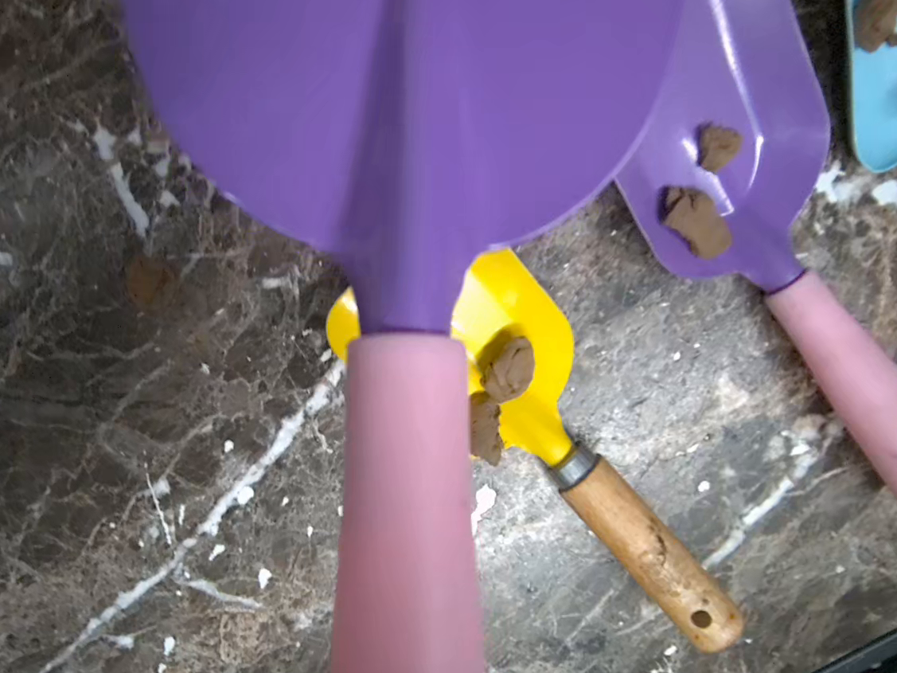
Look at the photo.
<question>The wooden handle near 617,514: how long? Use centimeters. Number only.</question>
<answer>7.9</answer>
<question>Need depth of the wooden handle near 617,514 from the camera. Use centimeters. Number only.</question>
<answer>20.0</answer>
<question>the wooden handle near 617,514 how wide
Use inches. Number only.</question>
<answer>0.8</answer>
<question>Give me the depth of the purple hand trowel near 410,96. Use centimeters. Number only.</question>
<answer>7.3</answer>
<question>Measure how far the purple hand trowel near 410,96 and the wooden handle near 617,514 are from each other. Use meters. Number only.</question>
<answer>0.170</answer>
